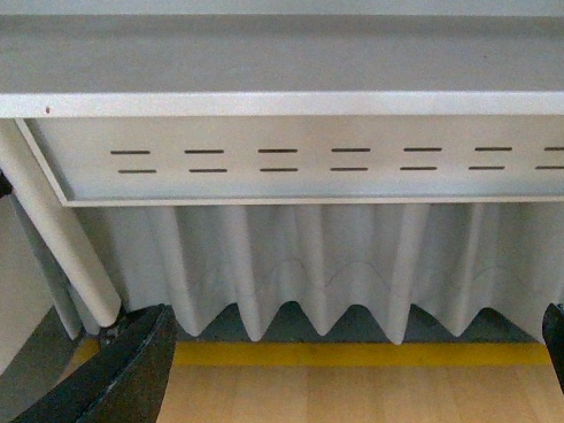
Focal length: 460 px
The range from the camera to point <267, 325> is 78 centimetres.
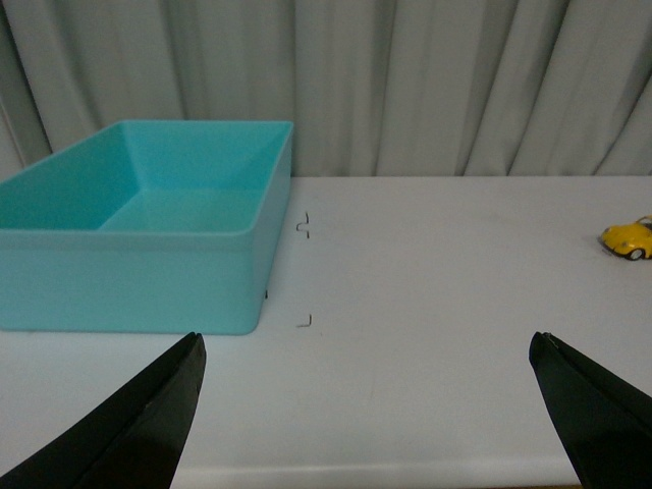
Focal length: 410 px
The range from the camera to point <269, 331> is 36 centimetres.
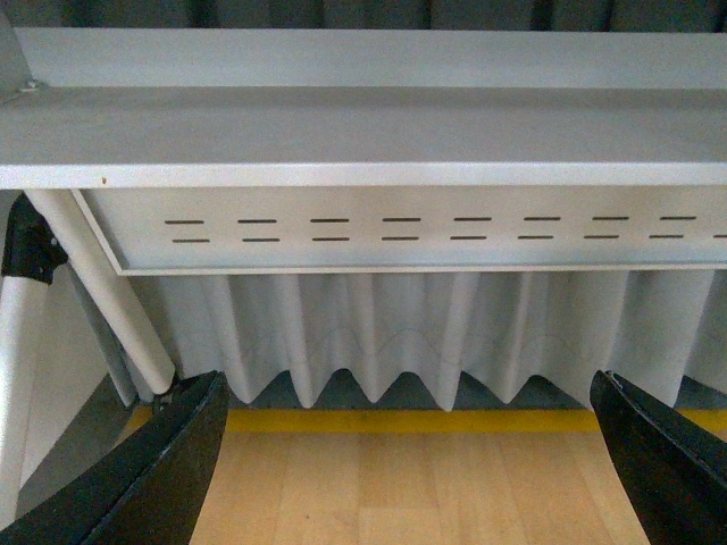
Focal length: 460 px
The range from the camera to point <312, 335> is 73 centimetres.
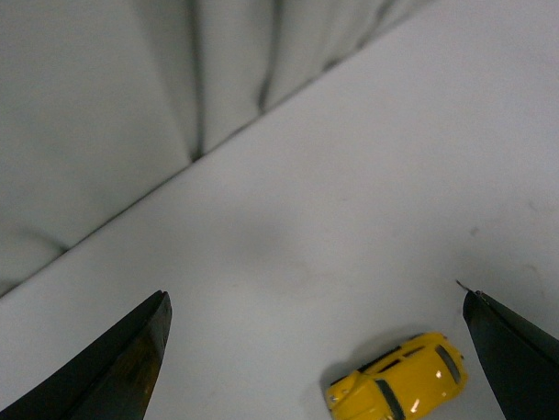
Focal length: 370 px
The range from the camera to point <123, 389> is 7 centimetres.
